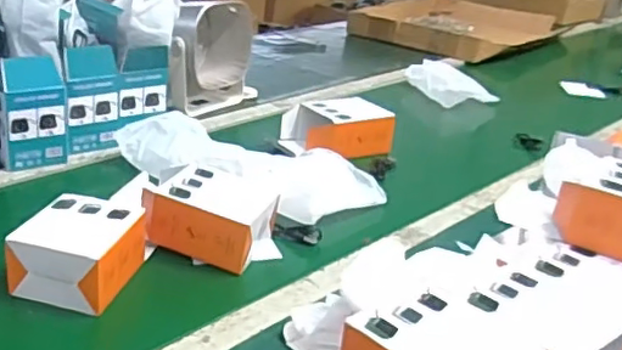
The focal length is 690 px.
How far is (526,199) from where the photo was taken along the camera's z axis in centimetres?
77.9

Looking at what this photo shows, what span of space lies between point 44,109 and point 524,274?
616 mm

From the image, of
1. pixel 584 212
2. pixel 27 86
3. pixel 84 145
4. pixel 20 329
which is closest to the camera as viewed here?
pixel 20 329

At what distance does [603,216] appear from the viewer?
69.5 centimetres

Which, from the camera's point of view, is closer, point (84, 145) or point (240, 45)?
point (84, 145)

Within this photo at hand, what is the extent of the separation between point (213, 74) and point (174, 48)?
0.565 feet

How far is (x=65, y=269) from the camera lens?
609mm

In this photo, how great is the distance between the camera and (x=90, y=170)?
103.7 centimetres

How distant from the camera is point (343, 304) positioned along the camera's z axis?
1.897 ft

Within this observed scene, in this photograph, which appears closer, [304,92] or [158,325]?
[158,325]

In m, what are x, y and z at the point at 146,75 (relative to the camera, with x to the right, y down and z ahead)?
(-0.251, -0.152, 1.027)

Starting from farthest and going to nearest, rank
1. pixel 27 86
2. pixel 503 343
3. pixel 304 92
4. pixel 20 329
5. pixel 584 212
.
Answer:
pixel 304 92 → pixel 27 86 → pixel 584 212 → pixel 20 329 → pixel 503 343

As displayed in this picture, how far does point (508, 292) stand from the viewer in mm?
617

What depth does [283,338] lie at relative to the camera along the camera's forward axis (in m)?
0.62

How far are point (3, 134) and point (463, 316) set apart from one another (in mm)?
638

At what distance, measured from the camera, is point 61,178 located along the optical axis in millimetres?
1011

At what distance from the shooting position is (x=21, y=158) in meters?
0.90

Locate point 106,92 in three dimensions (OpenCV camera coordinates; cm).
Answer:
(-30.5, -12.3, 99.6)

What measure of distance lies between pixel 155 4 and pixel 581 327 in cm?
70.9

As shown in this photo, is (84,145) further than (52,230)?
Yes

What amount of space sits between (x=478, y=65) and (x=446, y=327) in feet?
4.54

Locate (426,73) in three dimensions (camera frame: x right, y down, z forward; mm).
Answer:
(228, -207, 1475)
